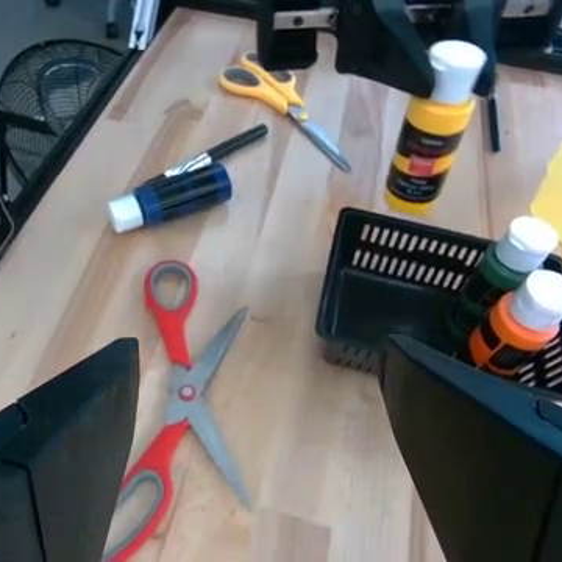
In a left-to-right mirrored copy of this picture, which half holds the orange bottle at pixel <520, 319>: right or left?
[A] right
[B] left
[B]
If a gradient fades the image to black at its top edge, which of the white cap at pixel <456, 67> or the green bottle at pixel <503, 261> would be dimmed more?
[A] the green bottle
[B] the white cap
[B]
